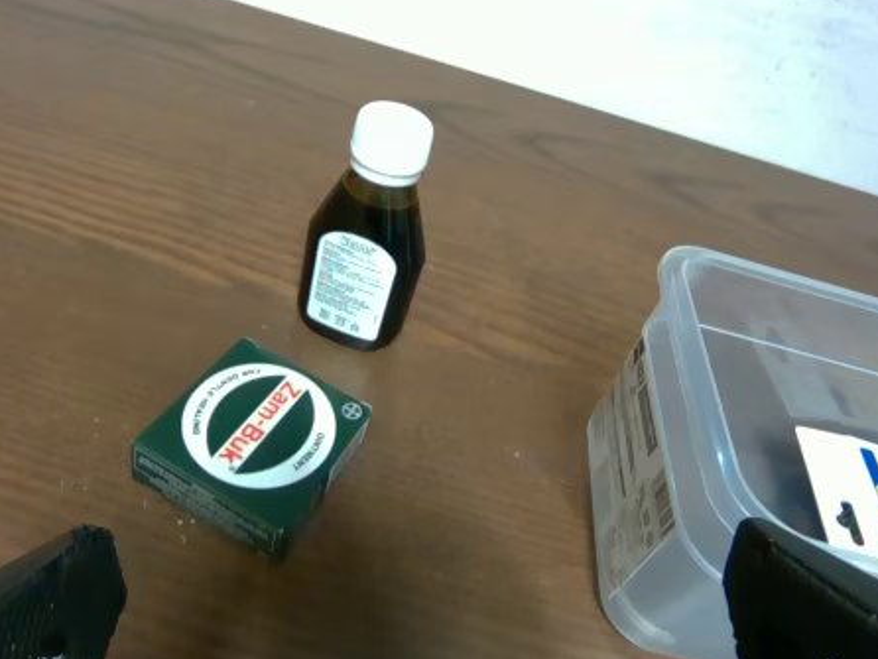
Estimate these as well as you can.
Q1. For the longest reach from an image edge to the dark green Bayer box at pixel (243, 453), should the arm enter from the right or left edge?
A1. Right

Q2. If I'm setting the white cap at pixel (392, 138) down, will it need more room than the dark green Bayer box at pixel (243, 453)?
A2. No

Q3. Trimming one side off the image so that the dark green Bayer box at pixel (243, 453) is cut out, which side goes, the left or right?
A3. Left

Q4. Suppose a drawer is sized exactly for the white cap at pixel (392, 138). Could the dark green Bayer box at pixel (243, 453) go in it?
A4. No

